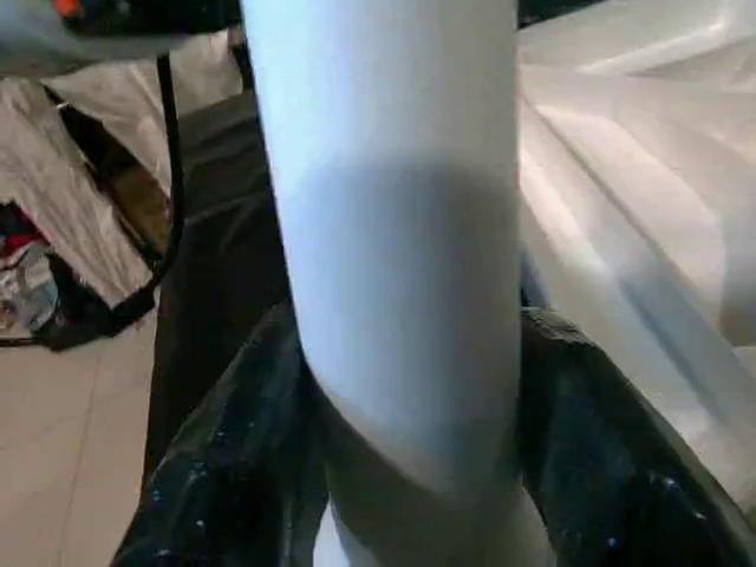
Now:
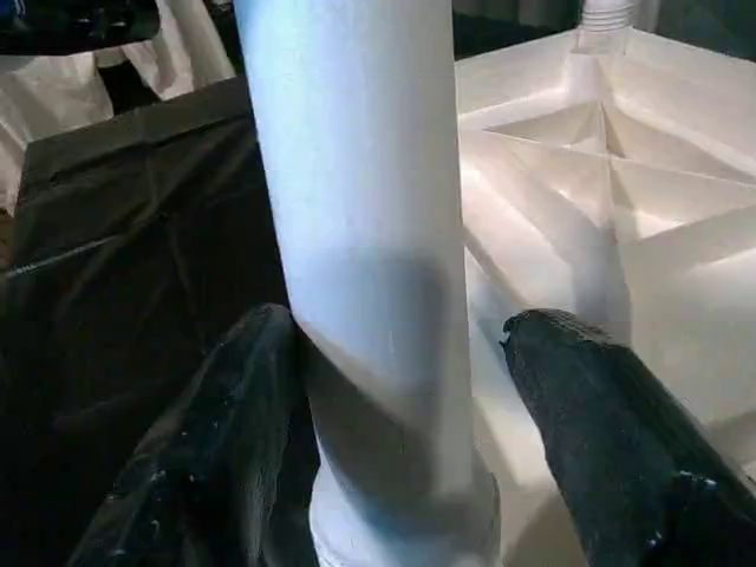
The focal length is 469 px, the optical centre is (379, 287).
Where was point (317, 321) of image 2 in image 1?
moved
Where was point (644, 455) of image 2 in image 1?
on the gripper
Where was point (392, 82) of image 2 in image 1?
moved
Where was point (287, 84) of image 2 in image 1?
moved
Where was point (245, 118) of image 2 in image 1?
hidden
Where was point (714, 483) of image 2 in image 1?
on the gripper
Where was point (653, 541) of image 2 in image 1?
on the gripper
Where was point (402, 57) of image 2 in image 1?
out of view
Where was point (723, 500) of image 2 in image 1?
on the gripper
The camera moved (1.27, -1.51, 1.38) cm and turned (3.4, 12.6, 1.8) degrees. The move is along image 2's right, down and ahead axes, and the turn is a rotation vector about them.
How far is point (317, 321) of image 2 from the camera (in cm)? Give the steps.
In image 1: it moved, so can't triangulate
Estimated depth: about 8.9 cm
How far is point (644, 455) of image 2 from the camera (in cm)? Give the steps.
In image 1: it moves with the camera, so can't triangulate
Estimated depth: about 6.2 cm
